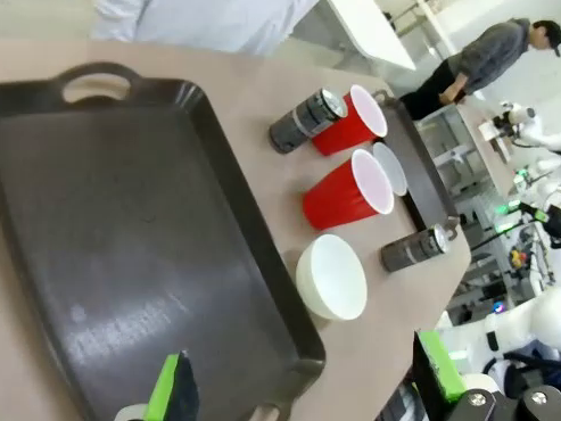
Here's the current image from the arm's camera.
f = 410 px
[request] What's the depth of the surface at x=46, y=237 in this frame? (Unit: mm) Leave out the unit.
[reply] 311
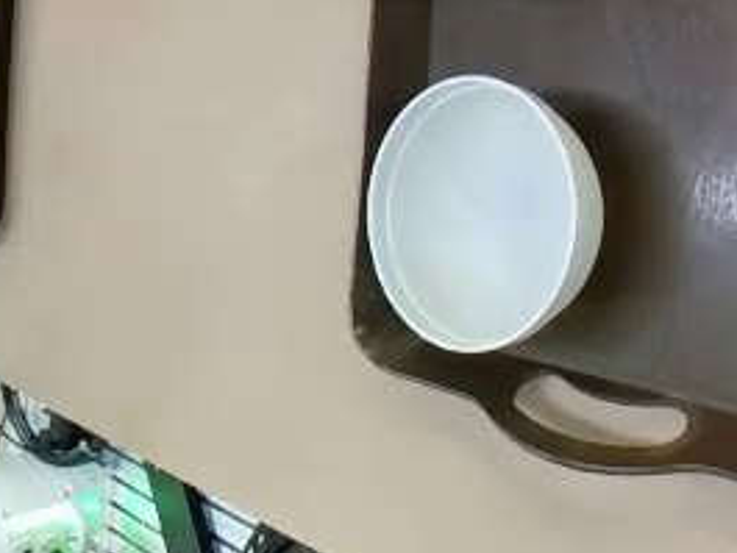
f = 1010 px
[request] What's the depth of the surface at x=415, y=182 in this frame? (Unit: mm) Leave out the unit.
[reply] 462
